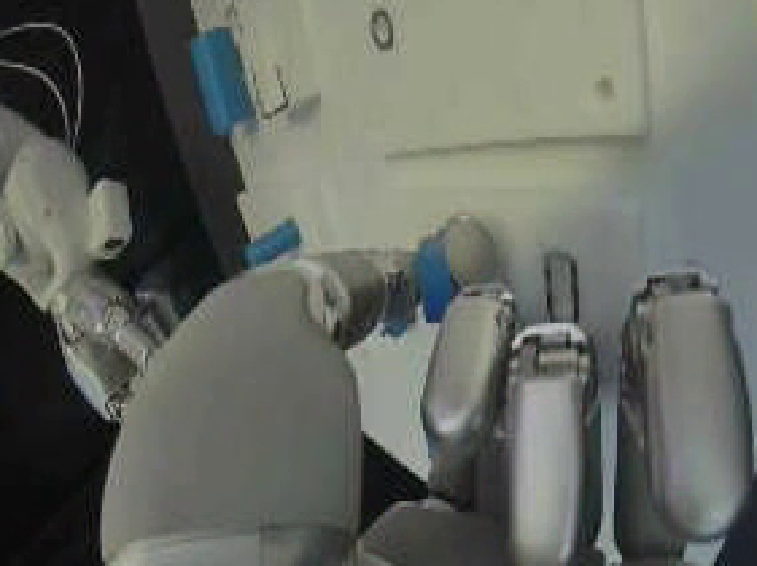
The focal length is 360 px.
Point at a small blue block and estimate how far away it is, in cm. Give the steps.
Pixel: (219, 68)
Edge pixels: (210, 33), (233, 127)
Span in the image = √((233 − 210)² + (127 − 33)²) = 97 px
Real span ≈ 5.8 cm
Distance = focal length × real span / span in the image = 360 × 5.8 / 97 = 21.5 cm
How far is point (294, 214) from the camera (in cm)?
25.5
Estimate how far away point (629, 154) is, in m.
0.088
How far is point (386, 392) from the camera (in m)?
0.257
